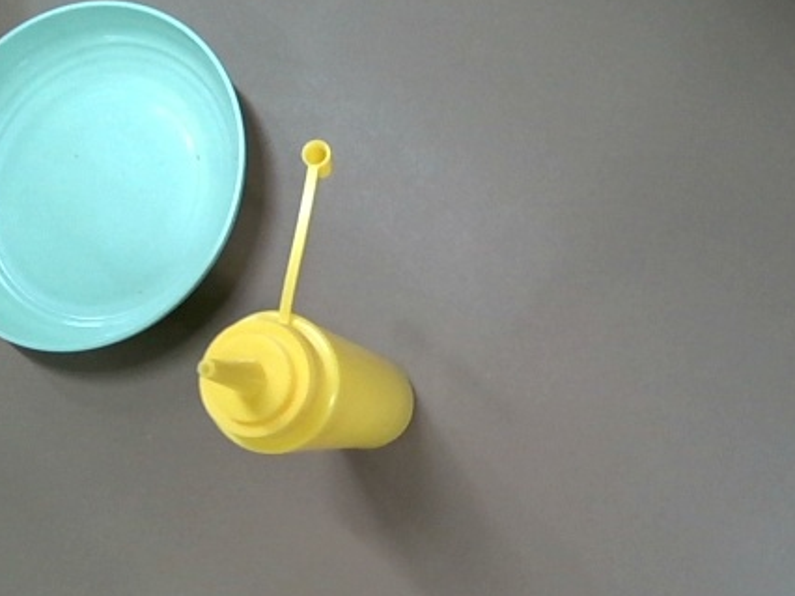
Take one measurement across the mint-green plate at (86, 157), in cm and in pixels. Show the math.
Physical size ≈ 19.5 cm
Edge pixels: (83, 4), (83, 348)
Size in the image = 348 - 4 = 344 px
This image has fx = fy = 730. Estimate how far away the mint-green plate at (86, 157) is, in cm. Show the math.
Depth = focal length * physical size / size in the image = 730 * 19.5 / 344 = 41.4 cm
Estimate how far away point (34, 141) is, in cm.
42.4
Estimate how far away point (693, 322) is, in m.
0.346
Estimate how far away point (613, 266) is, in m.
0.356
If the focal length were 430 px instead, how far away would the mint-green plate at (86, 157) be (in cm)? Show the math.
Depth = focal length * physical size / size in the image = 430 * 19.5 / 344 = 24.4 cm
